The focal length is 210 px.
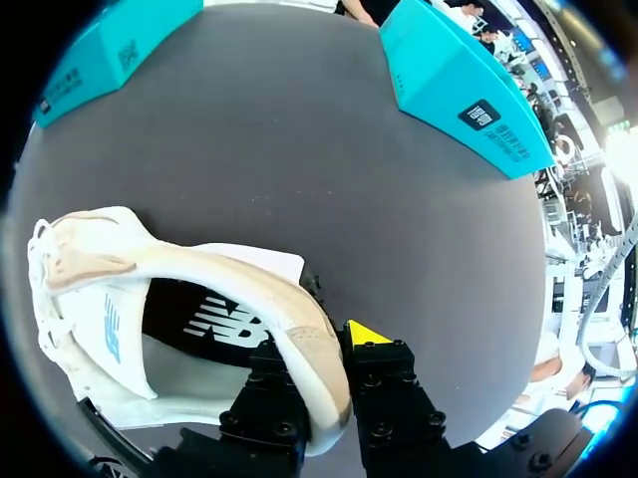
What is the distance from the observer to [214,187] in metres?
0.15

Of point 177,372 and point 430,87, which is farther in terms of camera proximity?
point 430,87

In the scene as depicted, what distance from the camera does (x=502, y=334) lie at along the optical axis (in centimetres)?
27.4

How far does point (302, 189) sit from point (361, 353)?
0.14 meters

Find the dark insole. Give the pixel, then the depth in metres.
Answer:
(204,321), 0.105 metres

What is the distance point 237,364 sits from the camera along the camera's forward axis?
110mm

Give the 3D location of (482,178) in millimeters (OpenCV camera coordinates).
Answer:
(264, -117, 289)

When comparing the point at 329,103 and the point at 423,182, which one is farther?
the point at 423,182

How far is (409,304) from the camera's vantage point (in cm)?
20.1

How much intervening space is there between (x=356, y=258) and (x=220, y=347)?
0.434ft

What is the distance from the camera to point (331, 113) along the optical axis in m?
0.20

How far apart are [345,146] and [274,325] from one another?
0.18 meters

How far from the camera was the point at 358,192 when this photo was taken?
0.20m

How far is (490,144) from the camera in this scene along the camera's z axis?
25.7 cm

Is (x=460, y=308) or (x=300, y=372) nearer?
(x=300, y=372)

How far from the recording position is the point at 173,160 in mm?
138

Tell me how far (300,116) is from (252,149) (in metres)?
0.06

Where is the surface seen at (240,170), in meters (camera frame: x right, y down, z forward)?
(-0.080, -0.064, 0.160)
